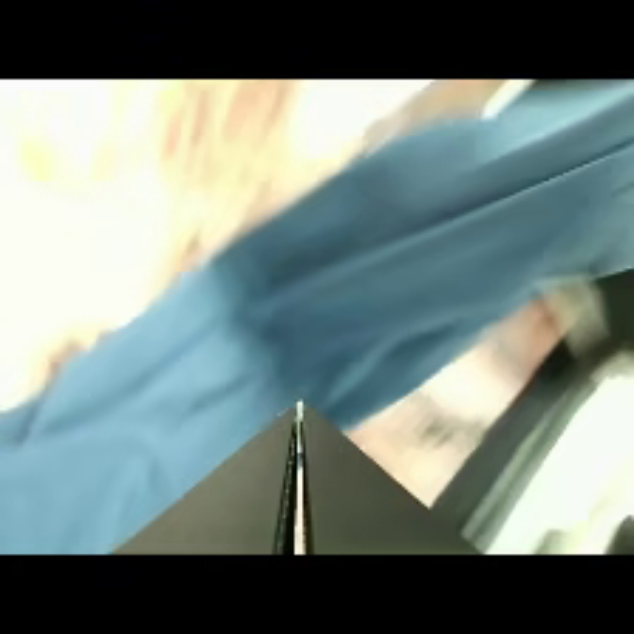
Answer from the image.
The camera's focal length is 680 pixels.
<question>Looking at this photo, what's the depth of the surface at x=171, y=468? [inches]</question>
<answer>About 20 in from the camera.</answer>
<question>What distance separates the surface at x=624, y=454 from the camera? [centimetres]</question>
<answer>It's 82 cm away.</answer>
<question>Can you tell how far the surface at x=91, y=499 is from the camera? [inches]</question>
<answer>Approximately 18 in.</answer>
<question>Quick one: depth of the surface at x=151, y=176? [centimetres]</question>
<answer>About 55 cm from the camera.</answer>
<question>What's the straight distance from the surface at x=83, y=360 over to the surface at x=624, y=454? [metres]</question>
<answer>My estimate is 0.65 m.</answer>
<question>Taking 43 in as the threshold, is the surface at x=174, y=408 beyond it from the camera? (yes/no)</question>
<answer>No</answer>
